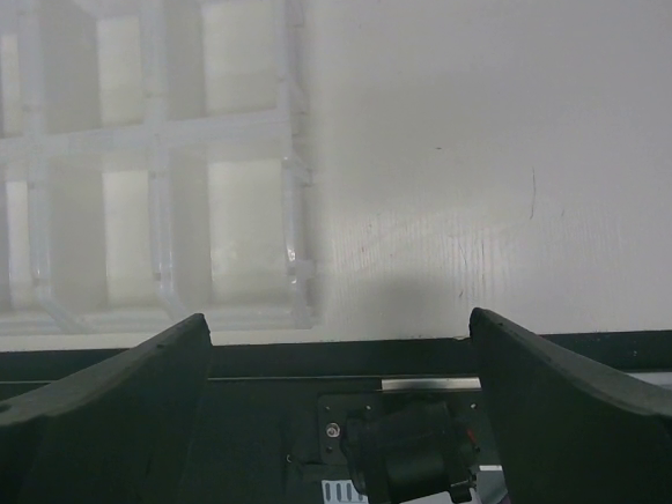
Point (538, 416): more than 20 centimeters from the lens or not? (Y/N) N.
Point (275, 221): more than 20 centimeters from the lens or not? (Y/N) Y.
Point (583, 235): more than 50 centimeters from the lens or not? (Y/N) N.
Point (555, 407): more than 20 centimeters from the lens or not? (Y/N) N.
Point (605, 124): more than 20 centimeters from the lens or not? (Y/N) Y.
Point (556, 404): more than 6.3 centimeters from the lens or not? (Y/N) Y.
